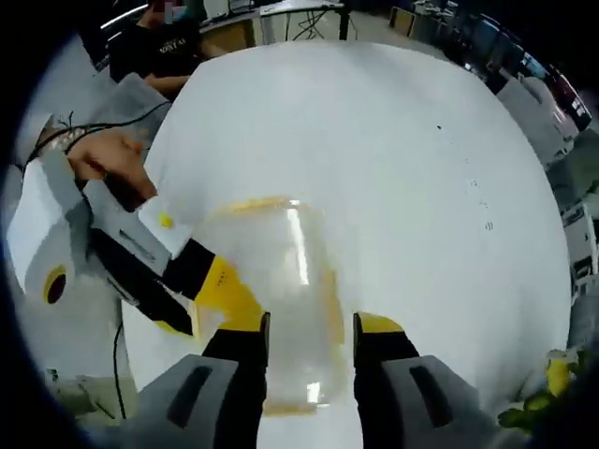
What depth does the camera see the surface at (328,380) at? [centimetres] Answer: Around 16.8 cm.
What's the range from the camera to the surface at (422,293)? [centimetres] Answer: Around 19.8 cm.
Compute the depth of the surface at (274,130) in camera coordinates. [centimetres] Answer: Around 28.1 cm.
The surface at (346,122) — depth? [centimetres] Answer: Around 28.4 cm.
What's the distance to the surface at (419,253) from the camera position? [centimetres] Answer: Around 21.3 cm.
